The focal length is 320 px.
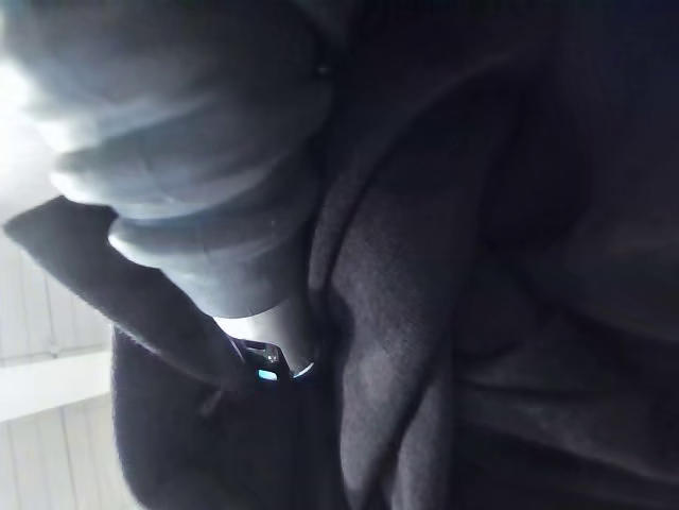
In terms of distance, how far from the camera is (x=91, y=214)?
64 mm

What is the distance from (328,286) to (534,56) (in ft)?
0.167

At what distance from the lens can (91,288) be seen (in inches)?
2.58

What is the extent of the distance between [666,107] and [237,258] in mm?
70

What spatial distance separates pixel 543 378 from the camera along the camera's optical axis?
61mm

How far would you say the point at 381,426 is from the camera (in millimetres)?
64

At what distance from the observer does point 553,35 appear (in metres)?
0.049

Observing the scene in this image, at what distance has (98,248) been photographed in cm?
6.5

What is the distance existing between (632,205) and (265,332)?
71 millimetres

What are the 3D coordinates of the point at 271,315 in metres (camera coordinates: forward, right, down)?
(0.067, -0.013, 0.010)

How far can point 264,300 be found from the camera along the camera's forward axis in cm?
6.3

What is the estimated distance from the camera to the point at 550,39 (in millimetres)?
50

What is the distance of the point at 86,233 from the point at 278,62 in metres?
0.051

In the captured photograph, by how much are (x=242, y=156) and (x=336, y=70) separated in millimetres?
21

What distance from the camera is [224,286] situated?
2.29 inches

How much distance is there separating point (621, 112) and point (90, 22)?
0.072 m

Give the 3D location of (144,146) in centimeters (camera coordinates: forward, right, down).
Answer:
(5.0, -2.9, -1.9)

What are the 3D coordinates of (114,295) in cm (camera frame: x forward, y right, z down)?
(6.7, -4.5, 0.6)
